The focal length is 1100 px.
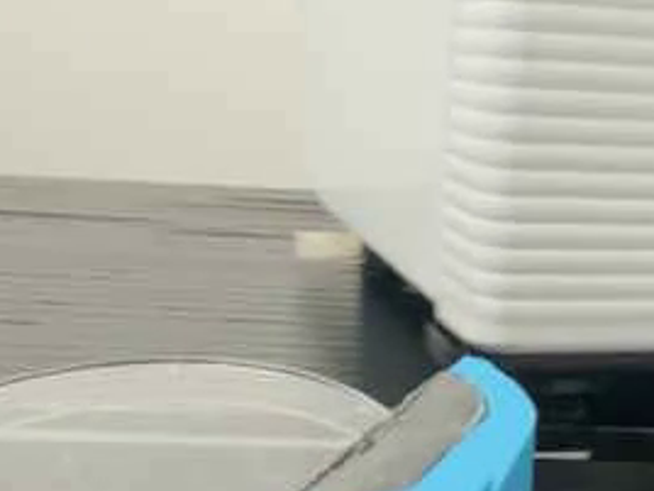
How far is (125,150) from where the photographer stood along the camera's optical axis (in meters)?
0.985

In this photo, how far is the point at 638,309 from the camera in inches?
11.67

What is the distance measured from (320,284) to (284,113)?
1.263ft

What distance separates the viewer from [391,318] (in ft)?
1.753

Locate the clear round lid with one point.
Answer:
[142, 482]

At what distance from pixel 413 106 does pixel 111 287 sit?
11.17 inches

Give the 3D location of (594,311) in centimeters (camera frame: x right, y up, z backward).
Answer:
(7.3, -1.8, -29.5)

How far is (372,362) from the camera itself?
46.2 cm

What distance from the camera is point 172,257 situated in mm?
673

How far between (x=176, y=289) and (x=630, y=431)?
11.58 inches

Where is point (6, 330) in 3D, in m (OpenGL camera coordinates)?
(-0.140, -0.038, -0.505)

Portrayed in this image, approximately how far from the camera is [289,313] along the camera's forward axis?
542 mm

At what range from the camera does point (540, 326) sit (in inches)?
11.60

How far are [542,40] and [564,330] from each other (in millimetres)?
79

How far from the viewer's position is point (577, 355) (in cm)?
31.6
